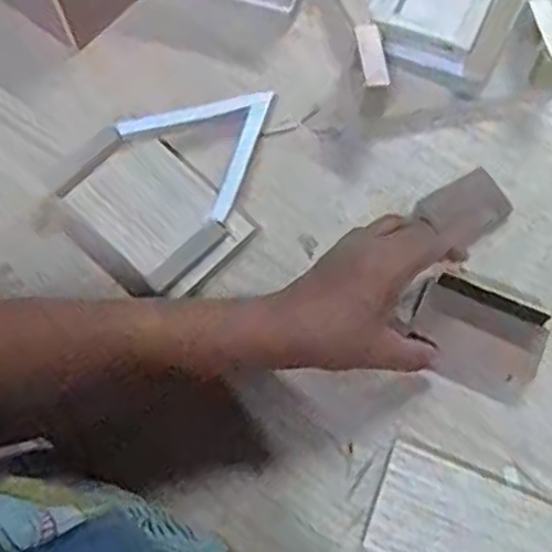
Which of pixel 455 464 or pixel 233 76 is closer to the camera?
pixel 455 464

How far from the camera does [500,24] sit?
531 millimetres

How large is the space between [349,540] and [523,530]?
0.360 ft

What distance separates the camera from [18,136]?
21.01 inches

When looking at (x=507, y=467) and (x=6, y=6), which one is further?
(x=6, y=6)

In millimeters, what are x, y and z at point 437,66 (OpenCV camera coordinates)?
(128, -166, 528)

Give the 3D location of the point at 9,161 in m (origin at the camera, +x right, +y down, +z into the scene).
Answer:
(-0.196, -0.086, 0.523)

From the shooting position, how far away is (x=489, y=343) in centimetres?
46.8

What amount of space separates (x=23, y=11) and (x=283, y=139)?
24.5 centimetres

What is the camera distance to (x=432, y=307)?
472 millimetres

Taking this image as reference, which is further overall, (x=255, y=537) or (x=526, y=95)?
(x=526, y=95)

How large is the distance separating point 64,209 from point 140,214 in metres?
0.054

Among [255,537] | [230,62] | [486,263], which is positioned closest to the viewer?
[255,537]

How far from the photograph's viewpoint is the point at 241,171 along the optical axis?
20.18 inches

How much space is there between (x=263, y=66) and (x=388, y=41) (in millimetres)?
105

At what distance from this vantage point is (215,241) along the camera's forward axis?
1.611ft

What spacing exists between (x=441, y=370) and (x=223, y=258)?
6.74 inches

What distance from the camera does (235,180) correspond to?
50.6cm

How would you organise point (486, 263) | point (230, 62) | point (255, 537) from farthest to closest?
point (230, 62)
point (486, 263)
point (255, 537)

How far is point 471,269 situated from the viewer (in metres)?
0.499

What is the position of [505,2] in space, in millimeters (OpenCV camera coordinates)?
(188, -225, 541)

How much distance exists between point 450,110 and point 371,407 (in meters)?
0.240

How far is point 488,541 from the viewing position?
437 millimetres
